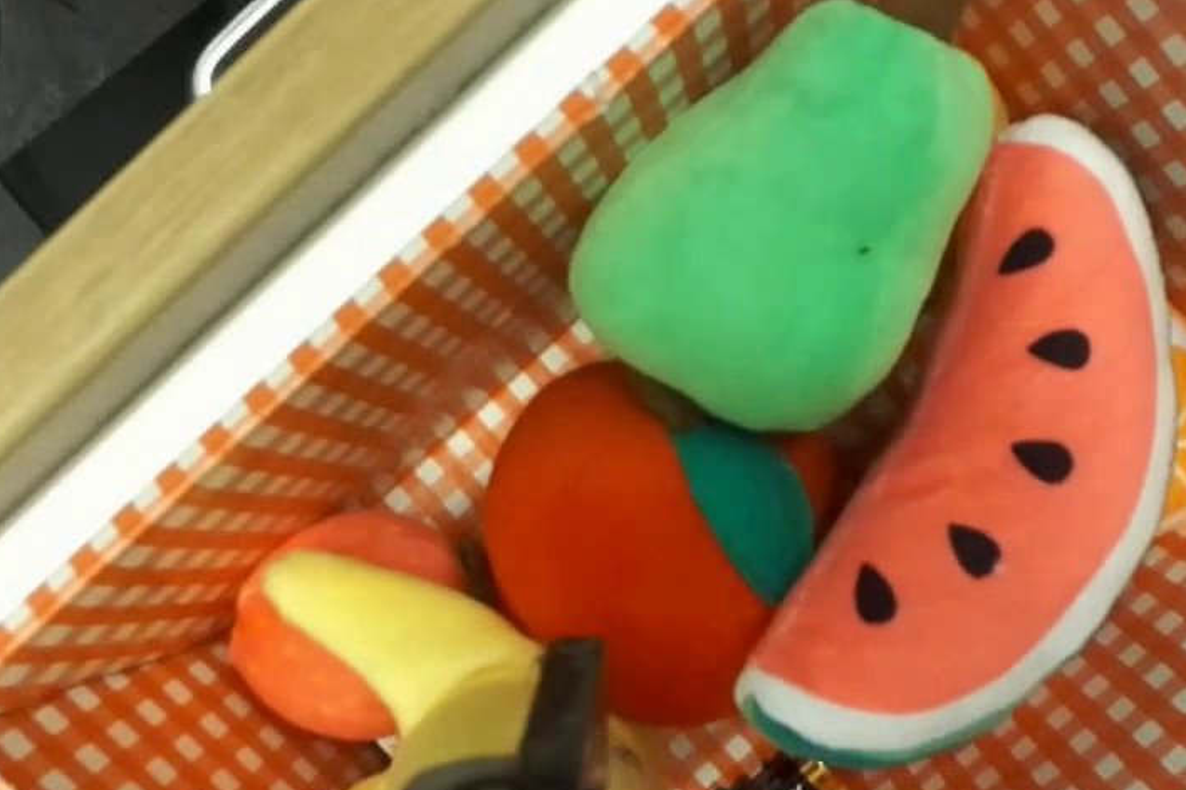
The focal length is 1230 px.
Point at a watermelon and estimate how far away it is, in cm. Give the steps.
Position in the image: (983, 452)
Edge pixels: (869, 767), (1141, 200)
Size in pixels = sqrt((1141 - 869)^2 + (767 - 200)^2) = 629 px
Actual size ≈ 12.2 cm
Distance = focal length * actual size / size in pixels = 1230 * 12.2 / 629 = 23.9 cm
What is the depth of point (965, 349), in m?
0.23
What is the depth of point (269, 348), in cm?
21.3
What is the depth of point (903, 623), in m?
0.21
